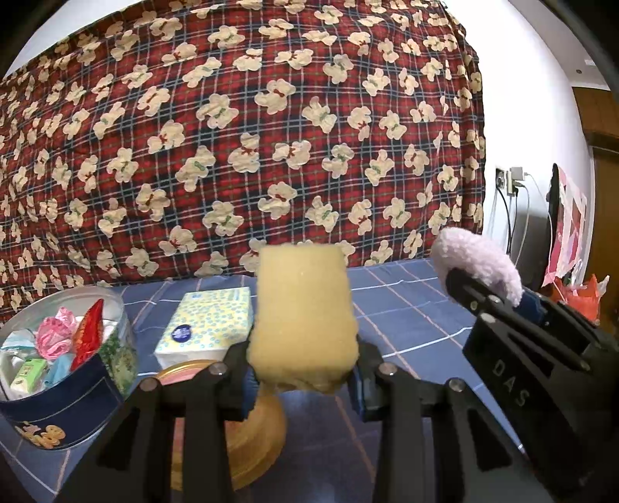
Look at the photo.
In the depth comparison of point column 312, row 310 and point column 152, row 128, the closer one is point column 312, row 310.
A string stretched from point column 312, row 310 to point column 165, row 194 would measure 41.5 cm.
The camera's distance to point column 165, row 194 comes out to 37.7 cm.
By my estimate, point column 137, row 376 is 19.7 cm from the camera.
Along the camera's viewing axis, point column 397, row 331 is 29.6 cm out.
